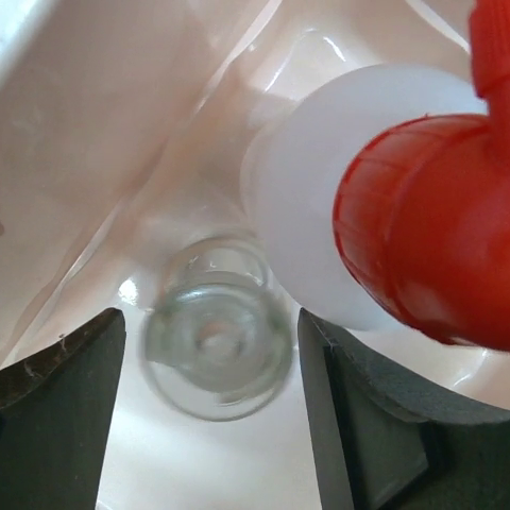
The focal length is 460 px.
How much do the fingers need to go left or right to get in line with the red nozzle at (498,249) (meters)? right 0.039
